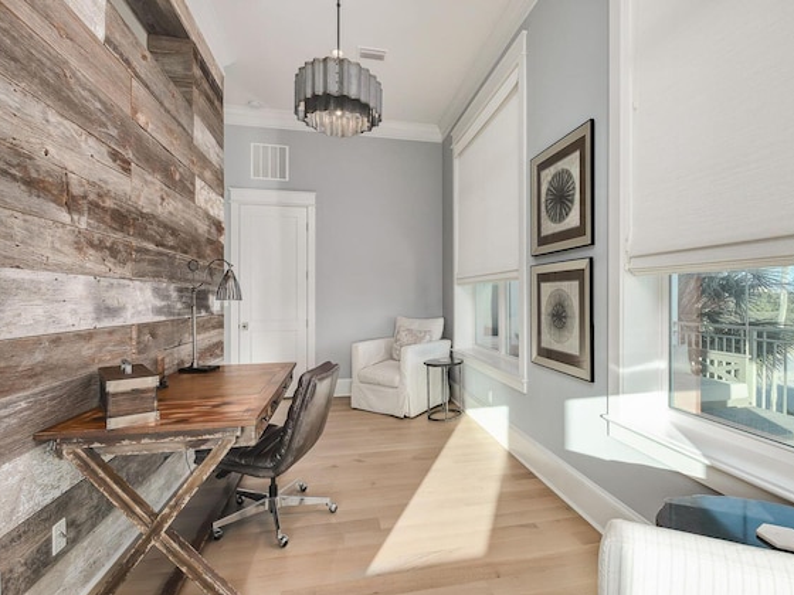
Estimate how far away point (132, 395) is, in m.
1.399
